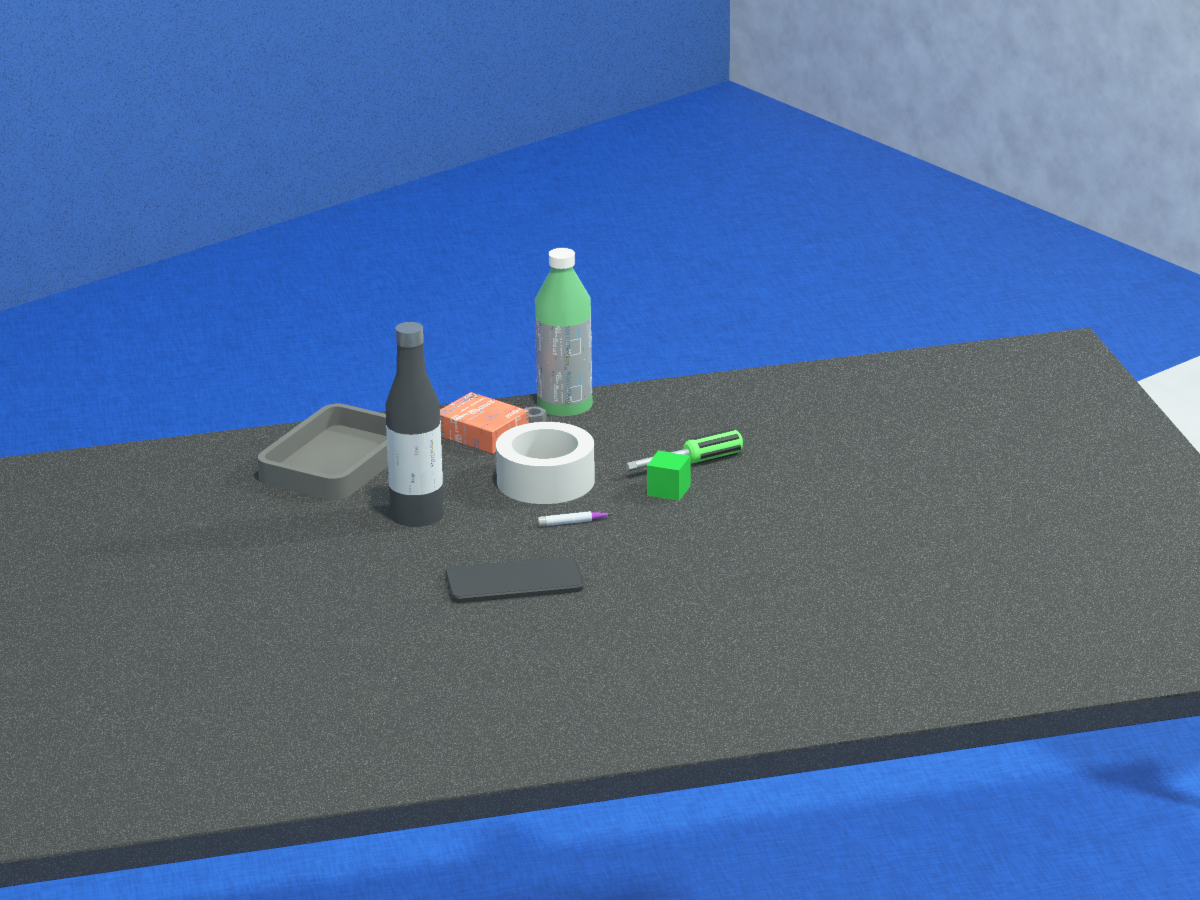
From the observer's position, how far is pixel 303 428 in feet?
13.807

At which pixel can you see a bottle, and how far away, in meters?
(413, 436), 3.990 meters

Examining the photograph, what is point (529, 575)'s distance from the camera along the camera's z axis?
392.0cm

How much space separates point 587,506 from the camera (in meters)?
4.079

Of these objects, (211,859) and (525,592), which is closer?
(525,592)

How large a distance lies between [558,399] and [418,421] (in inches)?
12.99

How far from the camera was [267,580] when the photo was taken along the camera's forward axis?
3936mm

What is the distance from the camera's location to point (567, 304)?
4.223m

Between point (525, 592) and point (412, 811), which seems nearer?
point (412, 811)

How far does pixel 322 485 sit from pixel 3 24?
8.427 ft

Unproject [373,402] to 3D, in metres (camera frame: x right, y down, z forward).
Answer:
(-0.392, -0.082, 6.273)

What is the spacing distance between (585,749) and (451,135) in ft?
12.124

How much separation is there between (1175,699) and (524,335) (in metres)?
2.940

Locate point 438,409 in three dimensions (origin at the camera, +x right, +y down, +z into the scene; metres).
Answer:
(-0.178, -0.045, 4.000)

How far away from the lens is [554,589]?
12.779 ft

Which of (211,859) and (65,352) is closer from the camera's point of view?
(211,859)

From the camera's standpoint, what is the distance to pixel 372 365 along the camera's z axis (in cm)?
640.6

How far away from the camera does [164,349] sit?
6477 mm

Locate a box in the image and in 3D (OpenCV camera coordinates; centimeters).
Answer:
(479, 421), at (-14.0, -3.3, 420.9)
